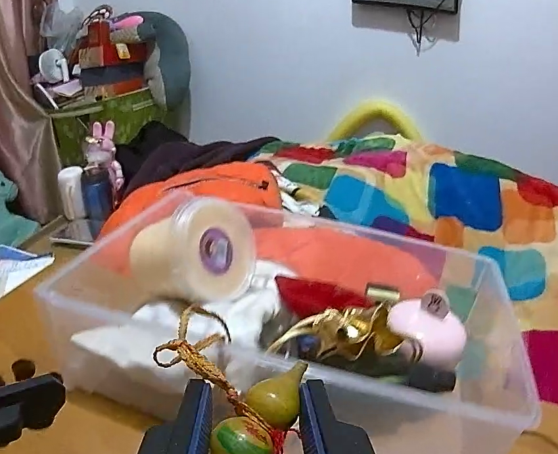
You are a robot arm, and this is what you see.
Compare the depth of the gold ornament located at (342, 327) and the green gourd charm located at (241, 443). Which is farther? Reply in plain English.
That's the gold ornament.
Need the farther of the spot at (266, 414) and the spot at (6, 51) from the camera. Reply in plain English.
The spot at (6, 51) is the more distant one.
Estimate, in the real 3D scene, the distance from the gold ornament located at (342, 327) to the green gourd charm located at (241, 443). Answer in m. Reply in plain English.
They're about 0.10m apart.
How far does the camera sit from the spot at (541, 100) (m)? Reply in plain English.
1.28m, roughly.
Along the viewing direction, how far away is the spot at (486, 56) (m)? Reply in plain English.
Roughly 1.30m from the viewpoint.
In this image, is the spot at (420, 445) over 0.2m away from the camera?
no
